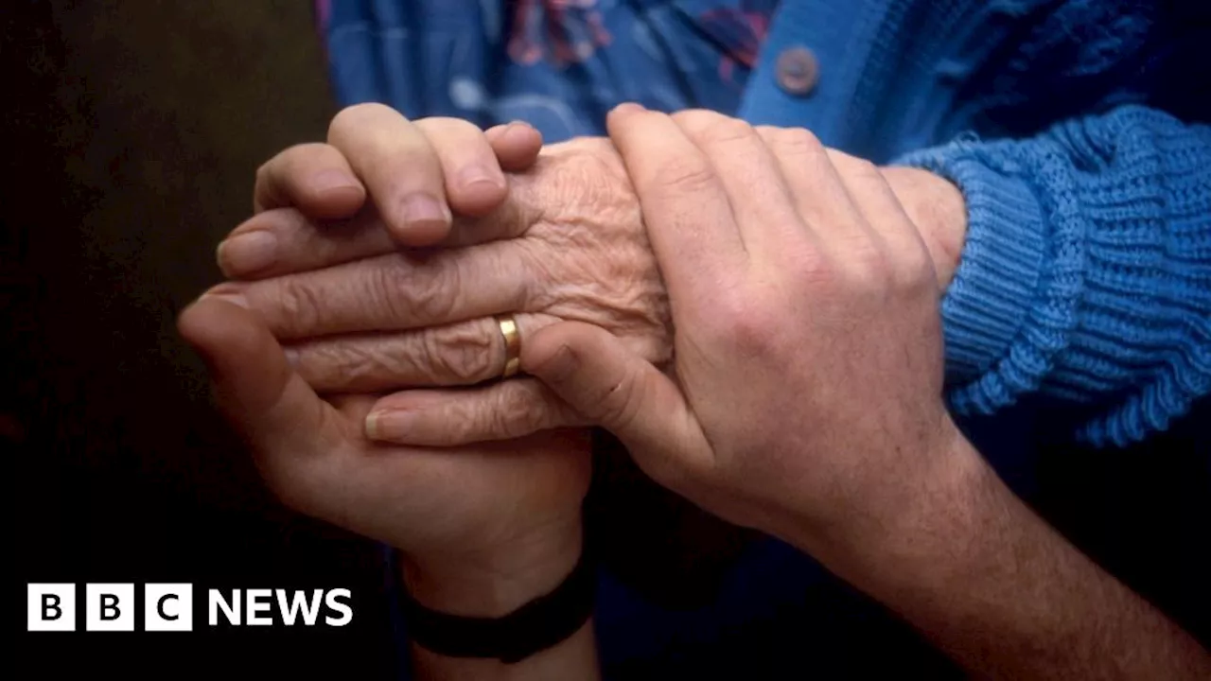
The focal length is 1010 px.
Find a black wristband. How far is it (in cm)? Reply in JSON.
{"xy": [506, 628], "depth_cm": 31.9}
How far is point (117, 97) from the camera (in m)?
0.27
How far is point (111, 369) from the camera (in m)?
0.30
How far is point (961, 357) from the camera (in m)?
0.29
